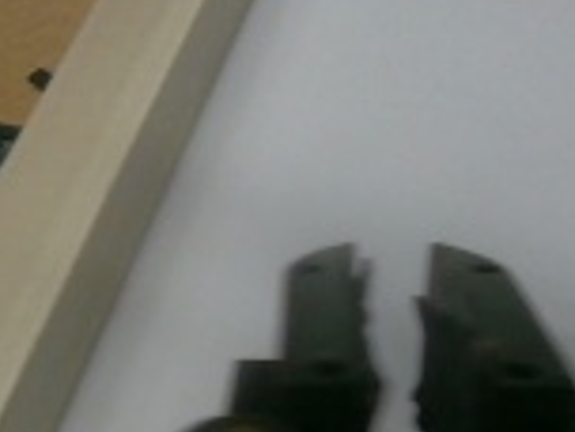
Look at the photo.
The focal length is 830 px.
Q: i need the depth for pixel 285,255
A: Approx. 16 centimetres.
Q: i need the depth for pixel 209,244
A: Approx. 16 centimetres.
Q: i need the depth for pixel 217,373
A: Approx. 15 centimetres.
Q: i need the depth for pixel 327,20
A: Approx. 19 centimetres.
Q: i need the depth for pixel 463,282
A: Approx. 9 centimetres.
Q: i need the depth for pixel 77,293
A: Approx. 15 centimetres.
